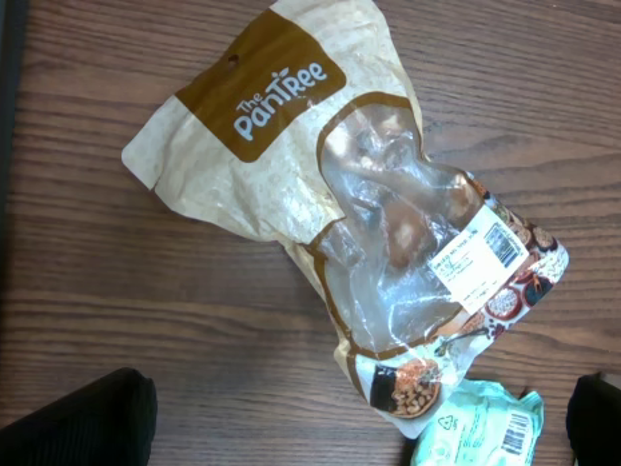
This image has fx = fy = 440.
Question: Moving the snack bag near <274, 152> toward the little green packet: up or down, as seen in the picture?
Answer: down

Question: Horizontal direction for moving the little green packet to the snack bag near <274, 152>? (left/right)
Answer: left

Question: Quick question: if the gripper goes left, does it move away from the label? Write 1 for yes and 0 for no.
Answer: 1

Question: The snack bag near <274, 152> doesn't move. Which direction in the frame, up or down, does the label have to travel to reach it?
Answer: up

